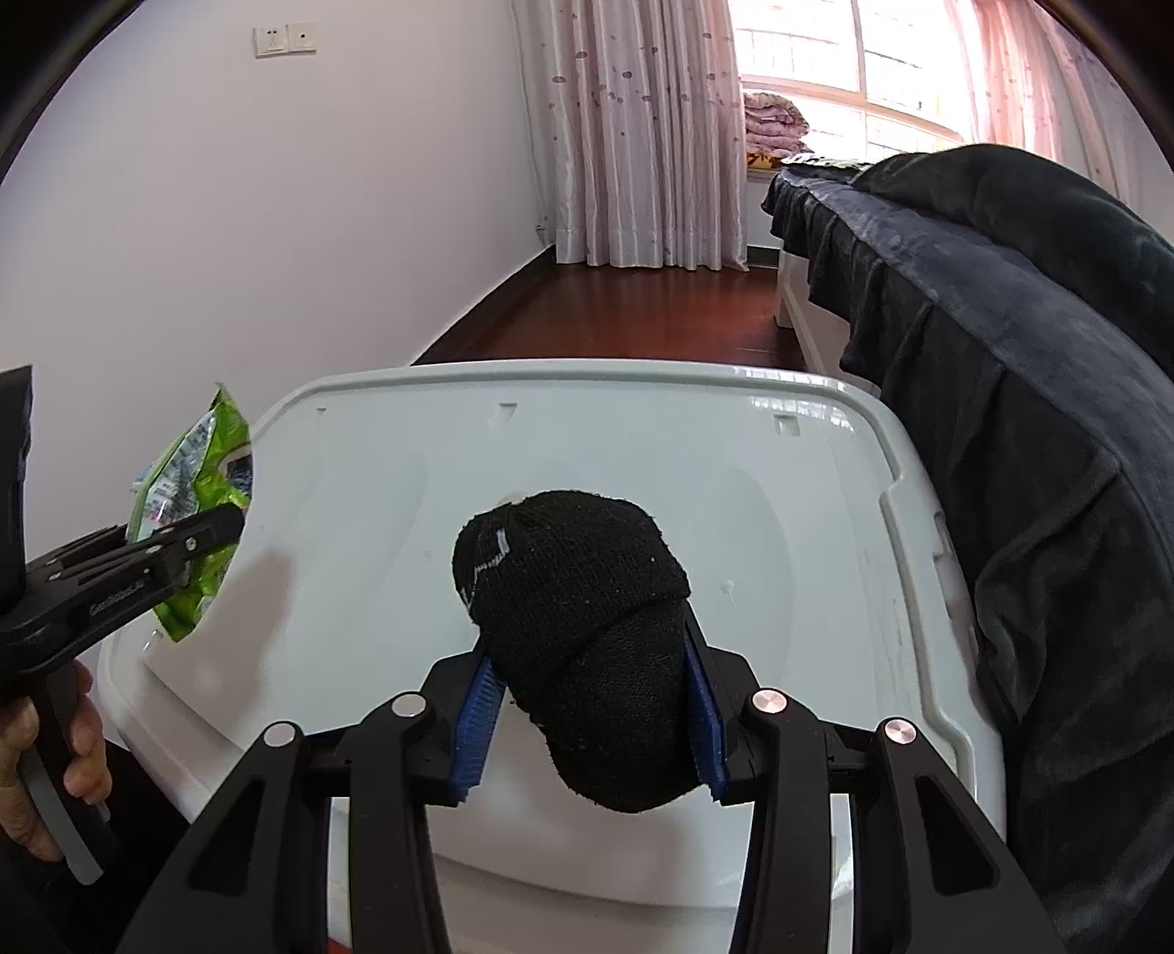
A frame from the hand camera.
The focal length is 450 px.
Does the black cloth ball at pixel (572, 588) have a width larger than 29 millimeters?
Yes
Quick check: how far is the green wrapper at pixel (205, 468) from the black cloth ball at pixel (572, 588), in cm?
It comes to 18.9 centimeters.
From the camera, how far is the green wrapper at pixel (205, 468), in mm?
Approximately 151 millimeters.
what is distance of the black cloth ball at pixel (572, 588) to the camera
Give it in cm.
8.9 centimeters, roughly.
